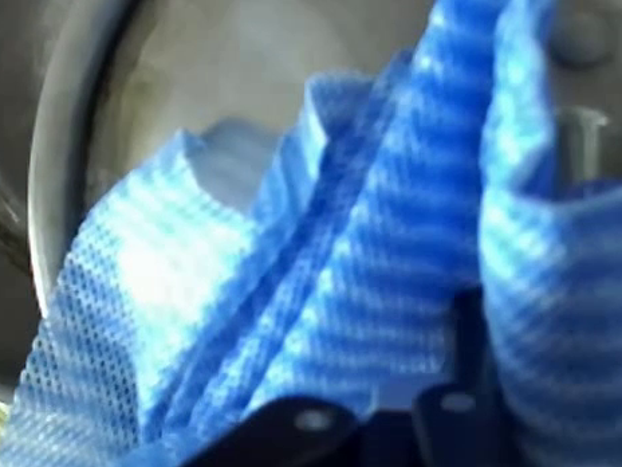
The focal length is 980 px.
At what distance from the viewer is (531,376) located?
129mm

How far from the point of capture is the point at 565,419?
12.7cm

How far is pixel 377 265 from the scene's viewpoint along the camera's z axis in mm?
154

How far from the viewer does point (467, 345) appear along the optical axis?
148 millimetres

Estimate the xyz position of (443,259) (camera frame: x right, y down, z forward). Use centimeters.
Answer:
(2.1, 0.4, 15.7)

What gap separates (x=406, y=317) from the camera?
0.156 metres

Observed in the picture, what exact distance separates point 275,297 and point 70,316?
4.4 centimetres

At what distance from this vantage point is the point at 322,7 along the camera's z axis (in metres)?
0.189

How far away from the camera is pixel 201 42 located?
0.195 meters

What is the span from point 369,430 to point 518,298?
0.086ft

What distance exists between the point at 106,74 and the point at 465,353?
99mm

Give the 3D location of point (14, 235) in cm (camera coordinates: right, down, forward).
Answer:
(-10.6, 0.1, 35.6)

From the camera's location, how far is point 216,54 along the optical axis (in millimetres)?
195

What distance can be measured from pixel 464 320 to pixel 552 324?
0.030 m

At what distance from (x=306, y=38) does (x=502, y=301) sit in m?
0.079

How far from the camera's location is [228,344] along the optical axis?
0.167 m

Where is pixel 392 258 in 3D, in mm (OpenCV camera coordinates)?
(13, 4, 155)
